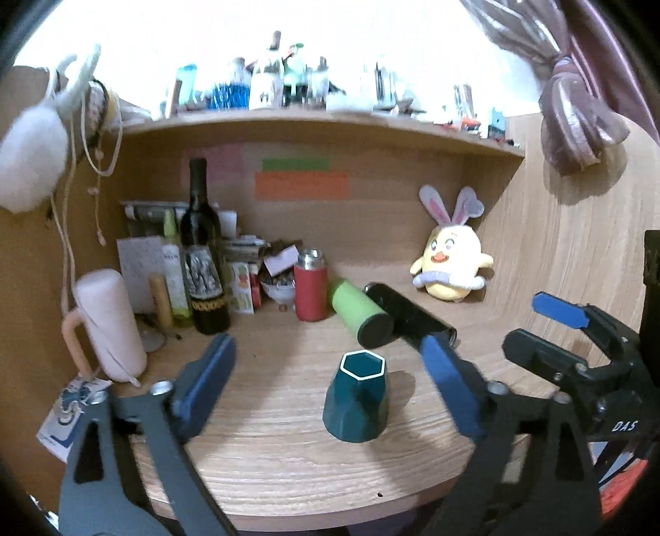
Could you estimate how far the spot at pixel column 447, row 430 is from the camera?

It's about 22.9 cm away.

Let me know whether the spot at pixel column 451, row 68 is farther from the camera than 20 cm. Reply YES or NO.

YES

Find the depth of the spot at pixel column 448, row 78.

About 46.7 cm.

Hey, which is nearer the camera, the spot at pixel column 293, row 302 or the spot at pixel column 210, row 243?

The nearer one is the spot at pixel column 210, row 243.

